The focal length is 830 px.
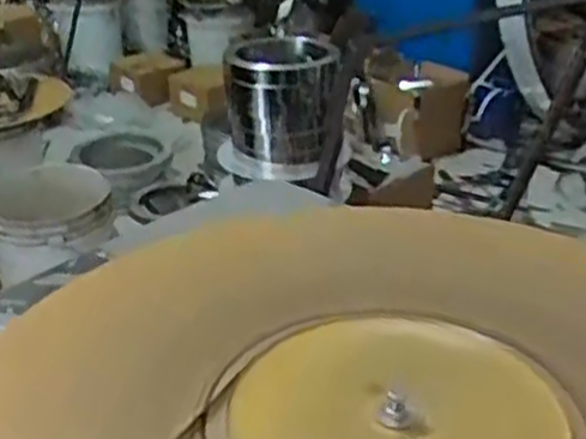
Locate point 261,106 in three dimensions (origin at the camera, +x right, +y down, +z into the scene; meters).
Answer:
(-0.066, -0.241, 1.772)

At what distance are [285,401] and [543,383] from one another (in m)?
0.241

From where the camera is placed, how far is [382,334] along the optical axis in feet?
2.661

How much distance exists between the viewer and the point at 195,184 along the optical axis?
246.7 cm

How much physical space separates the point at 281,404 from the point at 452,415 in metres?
0.152

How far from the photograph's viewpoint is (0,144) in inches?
100.76

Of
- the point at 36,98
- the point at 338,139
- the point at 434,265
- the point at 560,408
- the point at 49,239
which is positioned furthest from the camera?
the point at 36,98

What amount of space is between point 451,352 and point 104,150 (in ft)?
7.071

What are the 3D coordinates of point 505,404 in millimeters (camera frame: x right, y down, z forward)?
(188, 164, 741)

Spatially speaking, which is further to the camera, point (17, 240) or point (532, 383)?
point (17, 240)

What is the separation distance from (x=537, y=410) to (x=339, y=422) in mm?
173

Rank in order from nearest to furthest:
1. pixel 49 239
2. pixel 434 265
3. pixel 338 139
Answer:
pixel 434 265, pixel 338 139, pixel 49 239

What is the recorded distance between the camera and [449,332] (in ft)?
2.721

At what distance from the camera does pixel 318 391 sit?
758mm

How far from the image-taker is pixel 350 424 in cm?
73.9

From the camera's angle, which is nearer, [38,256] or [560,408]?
[560,408]

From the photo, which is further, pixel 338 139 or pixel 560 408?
pixel 338 139

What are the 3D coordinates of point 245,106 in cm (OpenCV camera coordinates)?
(-10.3, -24.3, 178.7)

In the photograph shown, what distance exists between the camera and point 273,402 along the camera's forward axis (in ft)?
2.459

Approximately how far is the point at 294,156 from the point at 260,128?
9.3 cm

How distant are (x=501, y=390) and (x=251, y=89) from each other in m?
1.139

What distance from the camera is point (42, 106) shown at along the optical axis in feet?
9.192

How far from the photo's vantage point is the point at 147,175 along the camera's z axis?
2.895m
